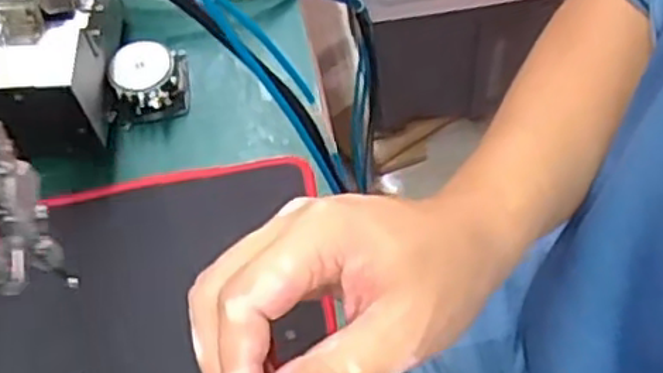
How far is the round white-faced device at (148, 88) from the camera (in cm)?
54.6
